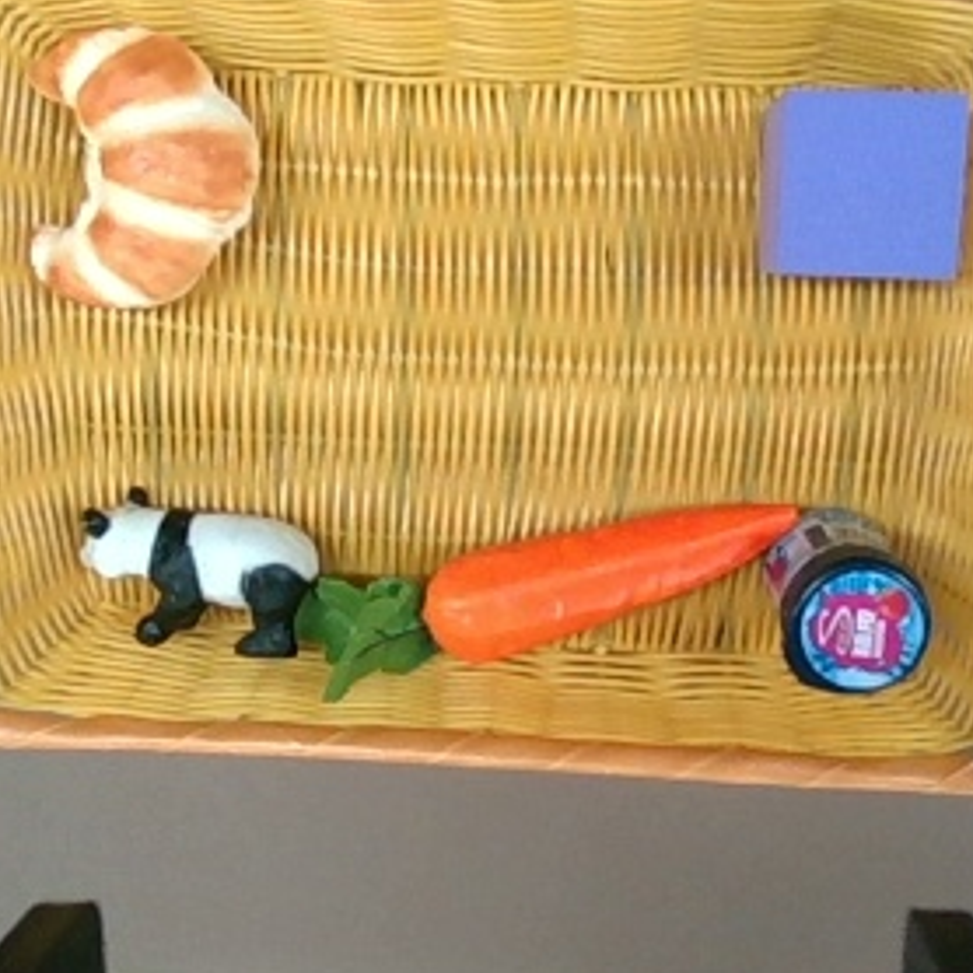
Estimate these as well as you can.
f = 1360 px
The block located at 862,162, the basket located at 495,320: which is bigger in real life? the basket
Moving the basket located at 495,320 toward the block located at 862,162: is that a move to the left or to the right in this view? right
Toward the basket located at 495,320 in the image: is the block located at 862,162 moved up or down? down
